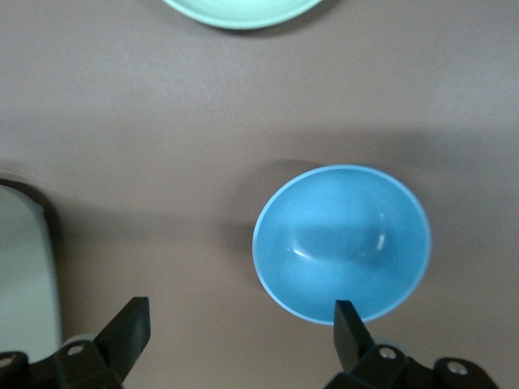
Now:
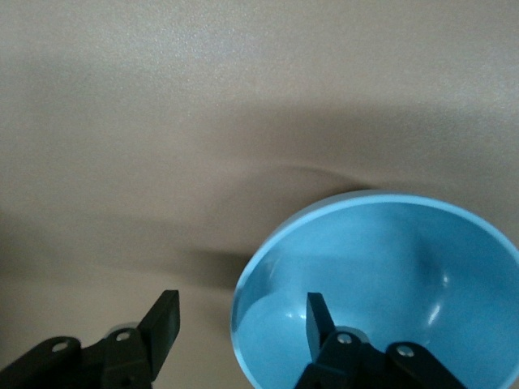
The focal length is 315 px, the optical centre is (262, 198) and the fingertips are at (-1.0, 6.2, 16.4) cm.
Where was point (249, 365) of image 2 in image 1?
[270, 287]
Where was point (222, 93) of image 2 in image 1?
[236, 118]
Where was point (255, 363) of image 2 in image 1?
[274, 285]
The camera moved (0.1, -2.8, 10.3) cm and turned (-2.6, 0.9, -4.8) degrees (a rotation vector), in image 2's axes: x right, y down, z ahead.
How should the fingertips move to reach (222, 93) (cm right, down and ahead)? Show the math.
In image 1: (236, 118)
Lens distortion: small
Corrected for the turn = (236, 118) rotated by (2.6, -0.9, 4.8) degrees = (238, 100)
Parallax in x = 238 - 222 = 16 px
Pixels from centre = 238 - 262 = -24 px
Depth = (focal length * move right - pixels from centre * move ahead) / parallax = (315 * 0.1 - (-24) * 10.3) / 16 = (31.5 - (-247.2)) / 16 = 278.7 / 16 = 17.4 cm
Right of the camera = (x - centre x) * depth / focal length = (222 - 262) * 17.4 / 315 = -2.2 cm
Down from the camera = (y - centre y) * depth / focal length = (93 - 198) * 17.4 / 315 = -5.8 cm
Offset = (right, down, depth) - fingertips = (-2.2, -5.8, 17.4) - (-1.0, 6.2, 16.4) = (-1.2, -12.0, 1.0) cm
Between the fingers? no
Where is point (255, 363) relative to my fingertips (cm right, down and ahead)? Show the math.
In image 1: (274, 285)
Lens distortion: small
Corrected for the turn = (274, 285) rotated by (2.6, -0.9, 4.8) degrees = (262, 270)
Parallax in y = 270 - 363 = -93 px
Pixels from centre = 270 - 198 = 72 px
Depth = (focal length * move down - pixels from centre * move ahead) / parallax = (315 * (-2.8) - 72 * 10.3) / (-93) = (-882 - 741.6) / (-93) = -1623.6 / (-93) = 17.5 cm
Right of the camera = (x - centre x) * depth / focal length = (255 - 262) * 17.5 / 315 = -0.4 cm
Down from the camera = (y - centre y) * depth / focal length = (363 - 198) * 17.5 / 315 = 9.2 cm
Offset = (right, down, depth) - fingertips = (-0.4, 9.2, 17.5) - (-1.0, 6.2, 16.4) = (0.6, 3.0, 1.1) cm
Between the fingers? no
